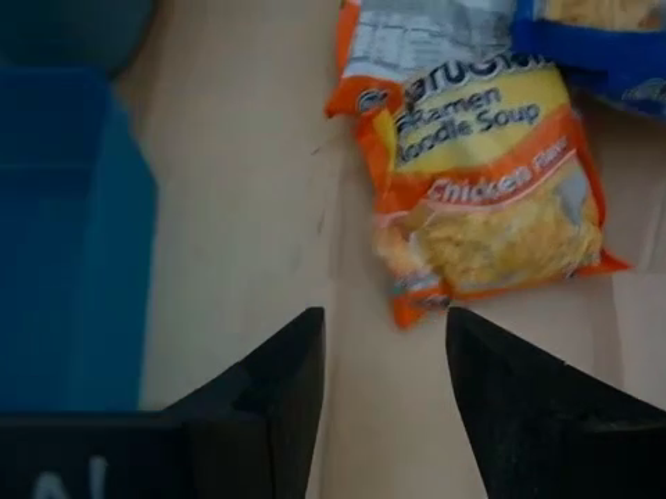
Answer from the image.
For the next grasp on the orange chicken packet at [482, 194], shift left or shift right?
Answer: Right
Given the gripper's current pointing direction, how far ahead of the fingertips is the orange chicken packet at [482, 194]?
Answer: About 8.1 centimetres
